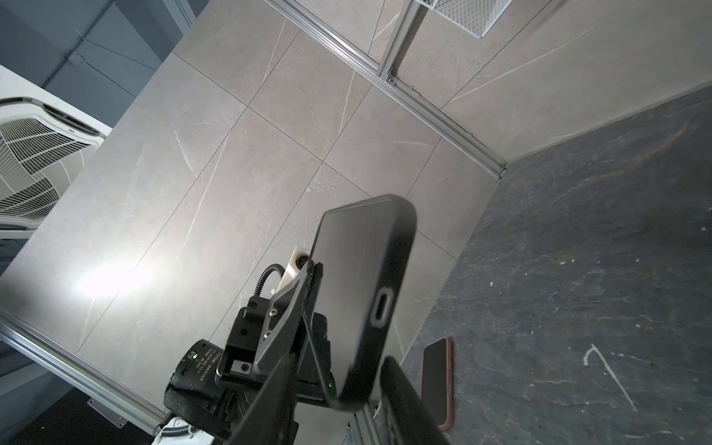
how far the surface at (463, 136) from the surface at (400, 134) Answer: Roughly 0.181 m.
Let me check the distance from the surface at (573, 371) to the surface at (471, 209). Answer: Roughly 0.512 m.
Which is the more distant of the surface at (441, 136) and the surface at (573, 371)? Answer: The surface at (441, 136).
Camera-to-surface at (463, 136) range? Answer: Roughly 0.766 m.
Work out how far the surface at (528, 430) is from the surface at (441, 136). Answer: Roughly 0.664 m.
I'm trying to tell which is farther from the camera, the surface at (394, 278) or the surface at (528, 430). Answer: The surface at (528, 430).
